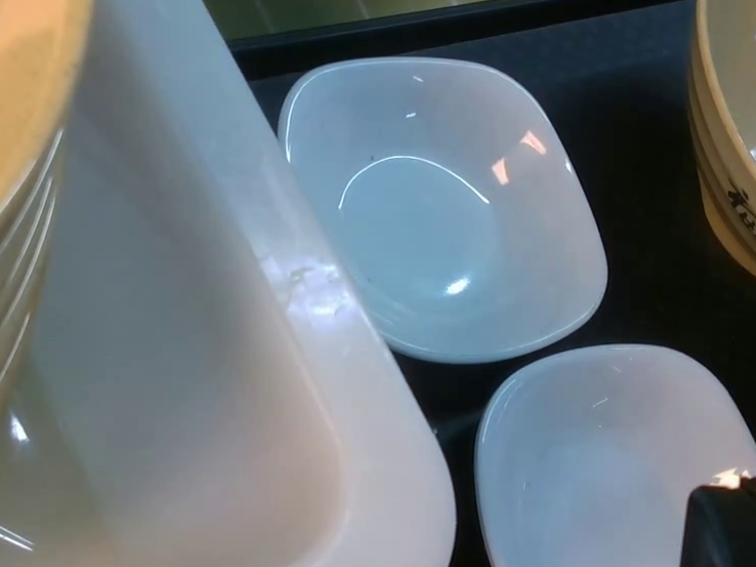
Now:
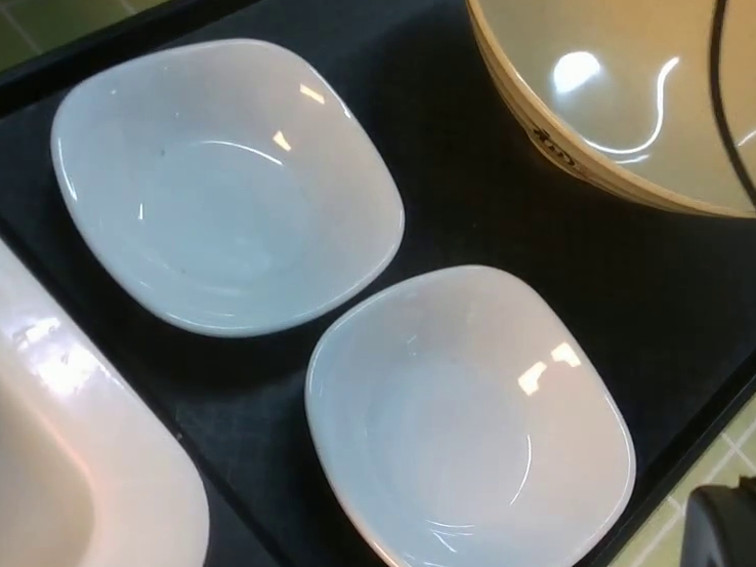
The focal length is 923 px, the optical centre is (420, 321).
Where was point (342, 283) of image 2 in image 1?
[532, 332]
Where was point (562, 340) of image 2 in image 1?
[747, 452]
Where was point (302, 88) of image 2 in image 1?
[528, 130]
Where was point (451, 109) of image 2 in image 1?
[657, 187]
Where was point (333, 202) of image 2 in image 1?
[532, 248]
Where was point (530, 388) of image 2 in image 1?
hidden
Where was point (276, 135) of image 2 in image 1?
[495, 166]
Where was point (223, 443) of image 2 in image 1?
hidden
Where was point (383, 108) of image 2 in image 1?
[591, 169]
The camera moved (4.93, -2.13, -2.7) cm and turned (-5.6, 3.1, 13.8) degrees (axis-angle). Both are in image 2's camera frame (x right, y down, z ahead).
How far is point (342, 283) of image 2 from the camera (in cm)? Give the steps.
Same point in image 1: (532, 332)
Lens distortion: small
With the camera's turn undone = (532, 332) rotated by (5.6, -3.1, -13.8) degrees = (471, 222)
Shift in x = 471 − 342 = 129 px
Pixels from centre = 471 − 420 = 51 px
Depth = (focal length × move right − pixels from centre × move ahead) ÷ shift = (923 × 4.93 − 51 × (-2.7)) ÷ 129 = (4550.39 − (-137.7)) ÷ 129 = 4688.09 ÷ 129 = 36.3 cm
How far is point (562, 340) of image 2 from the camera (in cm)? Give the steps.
Same point in image 1: (747, 452)
Lens distortion: small
With the camera's turn undone = (747, 452) rotated by (5.6, -3.1, -13.8) degrees = (701, 287)
Shift in x = 701 − 562 = 139 px
Pixels from centre = 701 − 420 = 281 px
Depth = (focal length × move right − pixels from centre × move ahead) ÷ shift = (923 × 4.93 − 281 × (-2.7)) ÷ 139 = (4550.39 − (-758.7)) ÷ 139 = 5309.09 ÷ 139 = 38.2 cm
